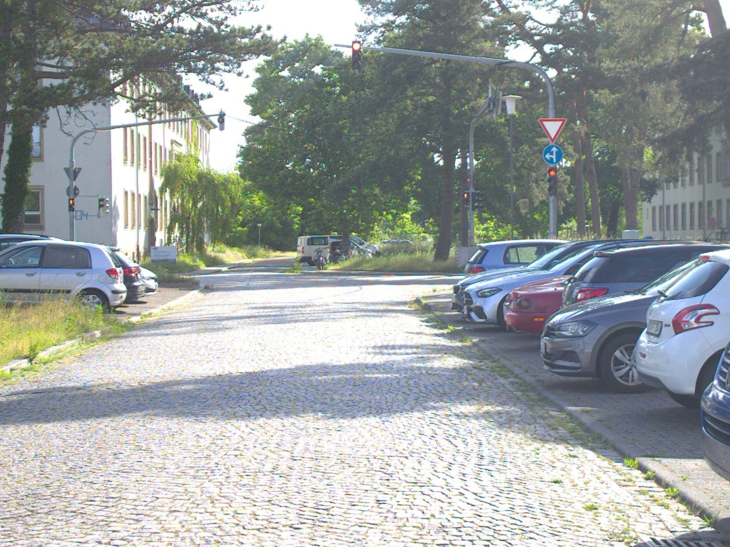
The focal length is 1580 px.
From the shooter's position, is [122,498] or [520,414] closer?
[122,498]

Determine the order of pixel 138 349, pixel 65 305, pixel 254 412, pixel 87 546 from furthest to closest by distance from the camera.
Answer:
pixel 65 305, pixel 138 349, pixel 254 412, pixel 87 546

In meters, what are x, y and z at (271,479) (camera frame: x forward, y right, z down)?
(9.98, -0.59, 1.30)

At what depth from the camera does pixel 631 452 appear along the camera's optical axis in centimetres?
1194

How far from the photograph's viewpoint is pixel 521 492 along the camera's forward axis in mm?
9816

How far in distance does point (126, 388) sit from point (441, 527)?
27.2 feet

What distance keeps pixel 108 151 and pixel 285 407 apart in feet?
219

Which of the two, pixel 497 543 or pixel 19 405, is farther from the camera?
pixel 19 405

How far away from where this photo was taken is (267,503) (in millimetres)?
9065

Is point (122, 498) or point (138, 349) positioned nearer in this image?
point (122, 498)

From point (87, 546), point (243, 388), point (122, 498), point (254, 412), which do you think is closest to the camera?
point (87, 546)

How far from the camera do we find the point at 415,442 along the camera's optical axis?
11852 millimetres

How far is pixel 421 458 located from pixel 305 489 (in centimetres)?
163

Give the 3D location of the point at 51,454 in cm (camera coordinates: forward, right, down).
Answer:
(1136, -227, 131)

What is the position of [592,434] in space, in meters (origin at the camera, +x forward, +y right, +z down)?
(12.93, 1.86, 1.31)

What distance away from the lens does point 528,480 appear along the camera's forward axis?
10.2 metres

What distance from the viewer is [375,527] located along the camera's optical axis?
8488 millimetres

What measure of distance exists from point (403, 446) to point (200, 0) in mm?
41837

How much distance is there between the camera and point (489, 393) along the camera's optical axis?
52.3 feet

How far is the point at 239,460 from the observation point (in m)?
10.8

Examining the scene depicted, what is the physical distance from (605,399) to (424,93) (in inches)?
2381

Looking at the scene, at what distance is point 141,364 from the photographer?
1944 cm

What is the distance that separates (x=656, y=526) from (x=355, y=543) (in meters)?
1.95
